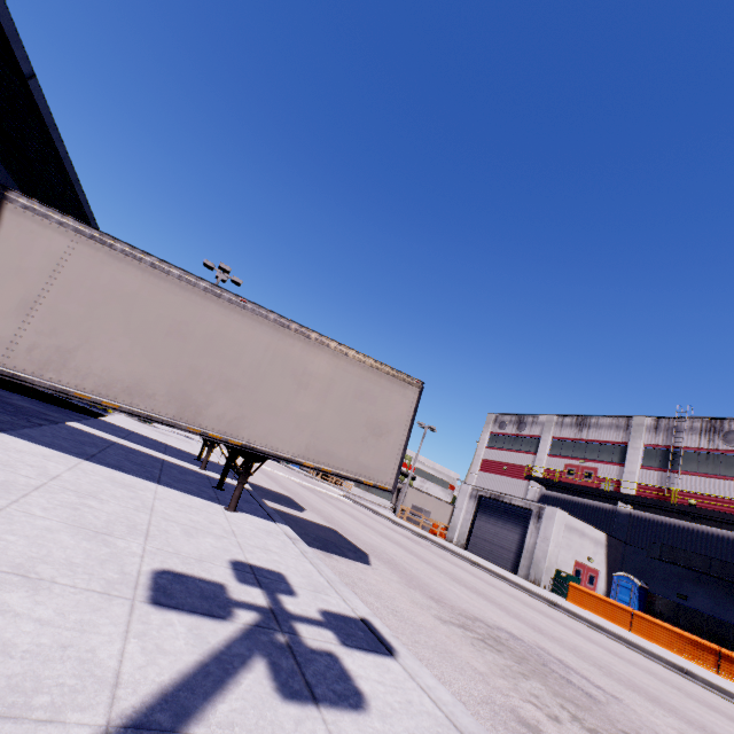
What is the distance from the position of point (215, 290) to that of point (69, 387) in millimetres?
2928

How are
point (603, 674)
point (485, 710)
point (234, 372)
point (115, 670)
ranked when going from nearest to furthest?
point (115, 670) → point (485, 710) → point (234, 372) → point (603, 674)

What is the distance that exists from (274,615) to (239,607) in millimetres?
365

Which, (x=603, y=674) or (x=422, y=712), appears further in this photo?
(x=603, y=674)

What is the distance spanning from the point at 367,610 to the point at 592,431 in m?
34.8

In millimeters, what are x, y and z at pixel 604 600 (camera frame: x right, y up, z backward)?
(12553, -12311, -19359)

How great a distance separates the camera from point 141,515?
15.6 ft

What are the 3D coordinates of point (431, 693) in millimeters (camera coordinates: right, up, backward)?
(567, -2855, -3211)

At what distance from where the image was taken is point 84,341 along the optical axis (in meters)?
6.26

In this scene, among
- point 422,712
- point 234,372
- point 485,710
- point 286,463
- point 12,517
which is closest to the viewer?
point 422,712

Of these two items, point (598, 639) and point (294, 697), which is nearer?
point (294, 697)

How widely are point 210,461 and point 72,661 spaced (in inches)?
554

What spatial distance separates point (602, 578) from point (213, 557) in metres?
30.4

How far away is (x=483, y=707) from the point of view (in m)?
4.08

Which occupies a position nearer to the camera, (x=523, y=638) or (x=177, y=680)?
(x=177, y=680)

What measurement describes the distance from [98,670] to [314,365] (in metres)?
6.40

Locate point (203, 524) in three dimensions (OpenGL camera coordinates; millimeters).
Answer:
(-2463, -2377, -5531)

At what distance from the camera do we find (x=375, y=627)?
165 inches

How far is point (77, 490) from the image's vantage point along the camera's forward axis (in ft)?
15.4

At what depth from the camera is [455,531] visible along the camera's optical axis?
29.7 meters

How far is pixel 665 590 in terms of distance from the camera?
23.9 m

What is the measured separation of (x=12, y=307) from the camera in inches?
231

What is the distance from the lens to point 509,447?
3978cm
